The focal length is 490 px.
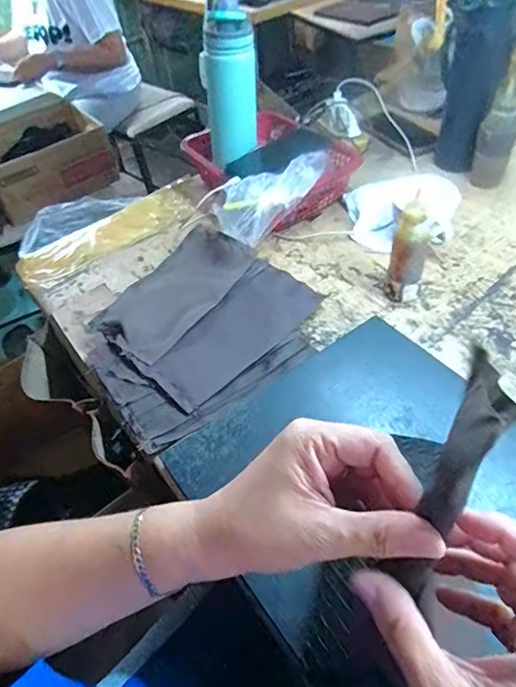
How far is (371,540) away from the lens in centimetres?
21.9

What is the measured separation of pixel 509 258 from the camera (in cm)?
67.8

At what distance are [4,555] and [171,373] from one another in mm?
291

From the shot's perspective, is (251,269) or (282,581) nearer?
(282,581)

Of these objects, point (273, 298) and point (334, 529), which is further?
point (273, 298)

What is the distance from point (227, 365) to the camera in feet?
1.897

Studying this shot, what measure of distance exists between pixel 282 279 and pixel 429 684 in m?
0.516

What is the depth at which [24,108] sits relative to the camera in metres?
1.563

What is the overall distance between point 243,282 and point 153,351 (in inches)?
6.30

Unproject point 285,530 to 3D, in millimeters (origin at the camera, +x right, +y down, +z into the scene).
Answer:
(13, 88, 230)

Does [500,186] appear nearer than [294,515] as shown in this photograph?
No

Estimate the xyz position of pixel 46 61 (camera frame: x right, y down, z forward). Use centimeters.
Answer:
(-71.6, -95.3, 165.6)

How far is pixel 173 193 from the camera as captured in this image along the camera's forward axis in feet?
2.872

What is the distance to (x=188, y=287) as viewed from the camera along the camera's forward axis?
663 millimetres

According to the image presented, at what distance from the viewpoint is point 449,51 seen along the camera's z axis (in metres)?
0.764

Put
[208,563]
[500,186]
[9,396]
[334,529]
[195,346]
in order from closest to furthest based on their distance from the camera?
[334,529] → [208,563] → [195,346] → [500,186] → [9,396]

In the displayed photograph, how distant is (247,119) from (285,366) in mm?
445

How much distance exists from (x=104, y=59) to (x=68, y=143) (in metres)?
0.613

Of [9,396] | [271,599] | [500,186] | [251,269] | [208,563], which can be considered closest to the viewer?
[208,563]

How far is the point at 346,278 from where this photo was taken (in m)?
0.681

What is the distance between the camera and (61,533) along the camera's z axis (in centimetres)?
30.3

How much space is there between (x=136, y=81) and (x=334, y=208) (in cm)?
155.9

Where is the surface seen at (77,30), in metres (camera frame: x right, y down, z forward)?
(-0.619, -1.076, 1.686)
